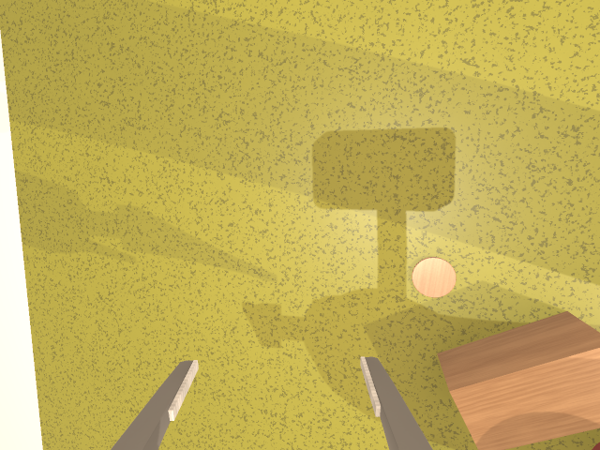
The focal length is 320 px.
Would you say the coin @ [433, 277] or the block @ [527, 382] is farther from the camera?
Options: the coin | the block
the coin
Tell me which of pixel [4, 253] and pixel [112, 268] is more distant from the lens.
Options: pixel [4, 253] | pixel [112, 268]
pixel [4, 253]
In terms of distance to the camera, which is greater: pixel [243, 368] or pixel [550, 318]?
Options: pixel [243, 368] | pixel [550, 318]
pixel [243, 368]
